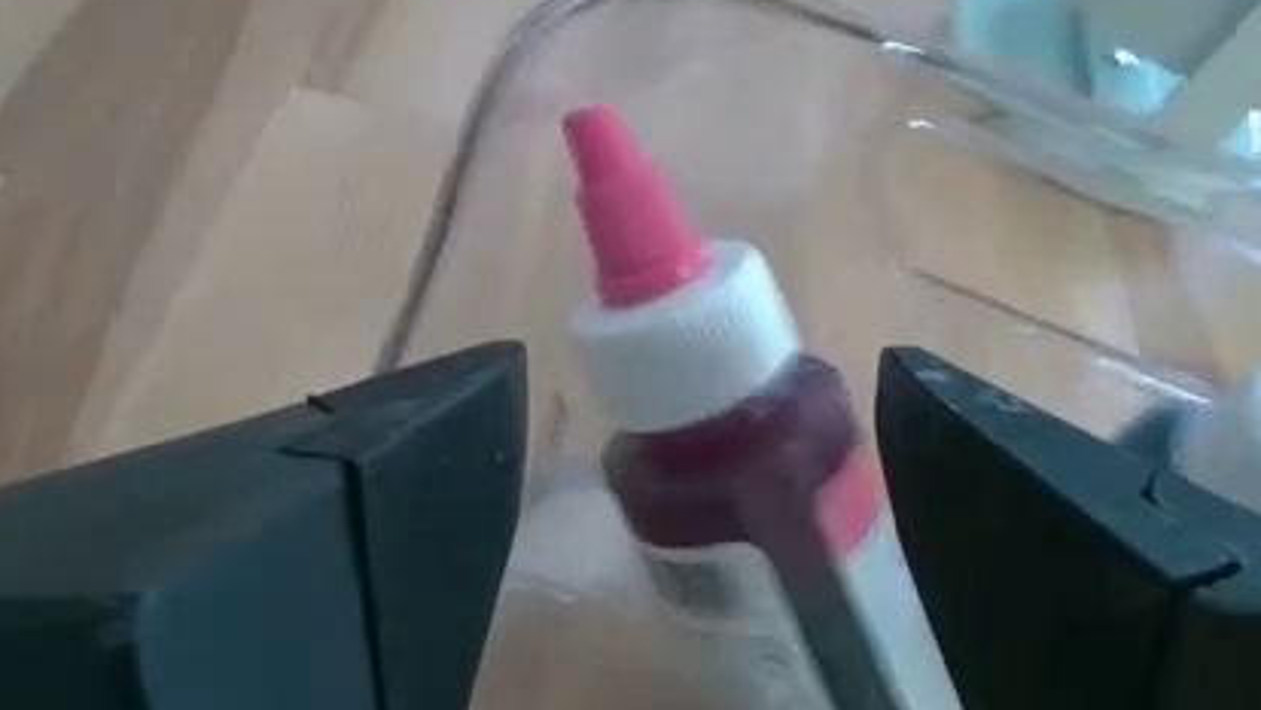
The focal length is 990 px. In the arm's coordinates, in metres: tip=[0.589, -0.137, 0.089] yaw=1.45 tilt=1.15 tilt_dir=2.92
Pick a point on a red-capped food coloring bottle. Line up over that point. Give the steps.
Red-capped food coloring bottle: at (695, 382)
Going straight down, the gripper lands at: (690, 436)
Gap right in the picture ≈ 0.000 m
Gap up in the picture ≈ 0.004 m
Picture right, in the arm's axes = (cos(yaw), sin(yaw)) = (cos(1.45), sin(1.45)) = (0.121, 0.993)
Picture up, in the arm's axes = (-sin(yaw), cos(yaw)) = (-0.993, 0.121)
Move = gap right × picture right + gap up × picture up = 0.000 × (0.121, 0.993) + 0.004 × (-0.993, 0.121) = (-0.004, 0.000) m
Target = tip + move = (0.589, -0.137) + (-0.004, 0.000) = (0.585, -0.137) m
Length of the move = √((-0.004)² + 0.000²) = 0.004 m
Lined up to begin with (within 0.02 m)? 0.004 < 0.02, so yes
